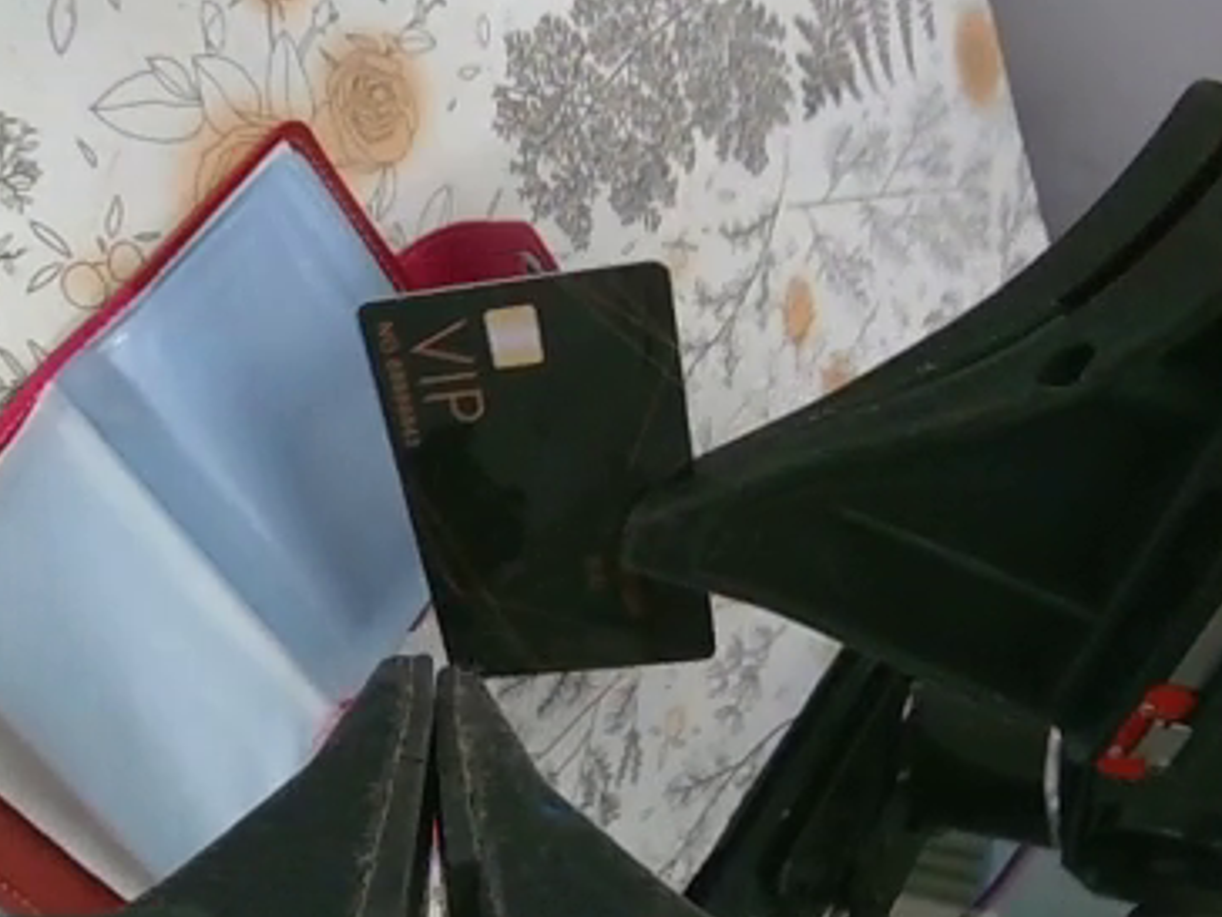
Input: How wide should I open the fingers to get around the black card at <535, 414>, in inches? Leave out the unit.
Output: 2.1
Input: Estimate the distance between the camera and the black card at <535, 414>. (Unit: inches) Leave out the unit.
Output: 9.1
